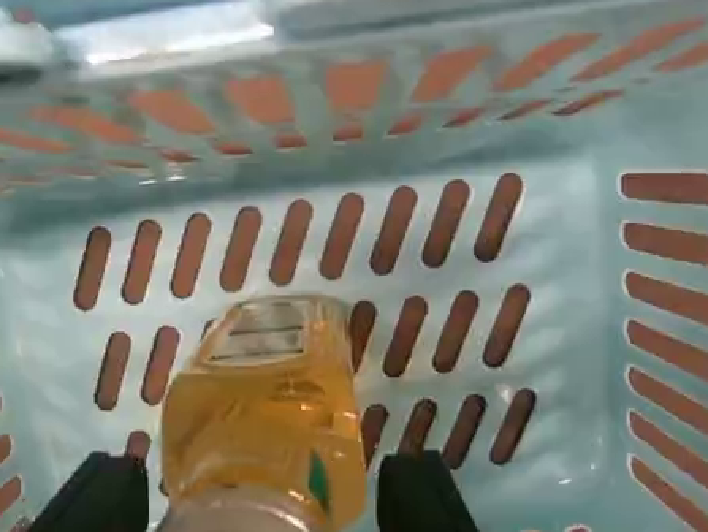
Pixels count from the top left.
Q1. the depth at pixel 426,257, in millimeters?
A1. 264 mm from the camera.

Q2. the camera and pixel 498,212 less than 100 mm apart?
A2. no

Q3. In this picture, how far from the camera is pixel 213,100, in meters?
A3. About 0.121 m from the camera.

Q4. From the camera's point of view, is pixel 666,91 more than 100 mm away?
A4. yes

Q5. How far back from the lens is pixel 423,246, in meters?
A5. About 0.263 m from the camera.

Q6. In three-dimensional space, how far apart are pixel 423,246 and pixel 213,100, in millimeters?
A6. approx 155 mm

